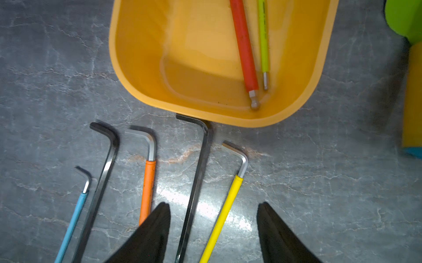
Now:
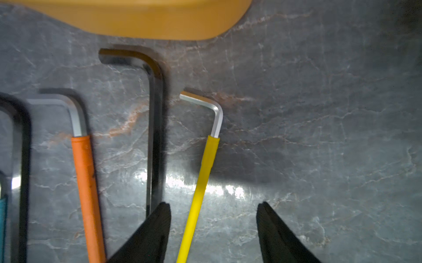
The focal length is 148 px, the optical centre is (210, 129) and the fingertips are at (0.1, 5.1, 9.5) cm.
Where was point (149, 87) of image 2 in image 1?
[203, 137]
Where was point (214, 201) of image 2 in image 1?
[233, 223]
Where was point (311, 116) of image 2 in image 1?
[308, 174]
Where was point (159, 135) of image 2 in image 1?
[203, 168]
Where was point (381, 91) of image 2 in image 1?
[358, 165]
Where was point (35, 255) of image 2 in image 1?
[94, 239]
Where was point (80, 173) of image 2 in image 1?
[146, 185]
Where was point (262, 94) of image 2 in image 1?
[275, 153]
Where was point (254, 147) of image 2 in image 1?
[266, 188]
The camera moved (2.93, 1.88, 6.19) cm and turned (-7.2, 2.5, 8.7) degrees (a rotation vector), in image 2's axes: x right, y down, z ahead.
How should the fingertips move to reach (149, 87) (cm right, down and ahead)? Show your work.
Same point in image 1: (203, 137)
Lens distortion: small
Without the rotation = (203, 137) rotated by (7.2, -2.5, -8.7) degrees = (196, 120)
Disparity in x = 196 - 149 = 47 px
Pixels from centre = 196 - 210 = -14 px
Depth = (focal length * move right - pixels from centre * move ahead) / disparity = (148 * 2.93 - (-14) * 6.19) / 47 = (433.64 - (-86.66)) / 47 = 520.3 / 47 = 11.1 cm
Right of the camera ~ -4.6 cm
Down from the camera ~ -2.9 cm
Offset = (right, down, depth) - fingertips = (-4.6, -2.9, 11.1) - (0.1, 5.1, 9.5) = (-4.7, -8.0, 1.6) cm
If I closed now, would that point be between the fingertips? no
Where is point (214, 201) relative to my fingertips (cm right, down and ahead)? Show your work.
Same point in image 1: (233, 223)
Lens distortion: small, but non-square pixels can throw off triangulation
Depth by eye ~ 13.0 cm
Right of the camera ~ 0.4 cm
Down from the camera ~ 5.9 cm
Offset = (right, down, depth) - fingertips = (0.4, 5.9, 13.0) - (0.1, 5.1, 9.5) = (0.3, 0.8, 3.5) cm
If I closed now, would that point be between the fingertips? no
